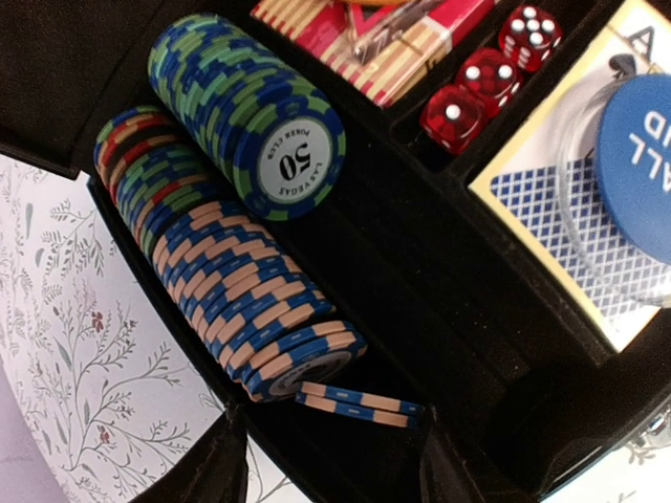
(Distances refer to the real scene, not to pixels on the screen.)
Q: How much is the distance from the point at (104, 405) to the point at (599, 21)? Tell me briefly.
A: Around 12.4 in.
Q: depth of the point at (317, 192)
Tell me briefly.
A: 4.6 in from the camera.
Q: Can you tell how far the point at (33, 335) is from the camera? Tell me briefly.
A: Its depth is about 9.1 in.
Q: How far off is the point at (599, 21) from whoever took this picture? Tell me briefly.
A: It's about 2.8 in away.
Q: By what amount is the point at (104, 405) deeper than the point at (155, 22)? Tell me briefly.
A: The gap is 3.2 in.
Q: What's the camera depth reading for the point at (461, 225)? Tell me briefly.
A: Around 3.8 in.
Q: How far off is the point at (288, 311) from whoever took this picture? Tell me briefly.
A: The depth is 3.6 in.
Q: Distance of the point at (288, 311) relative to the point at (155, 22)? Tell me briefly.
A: It comes to 4.7 in.
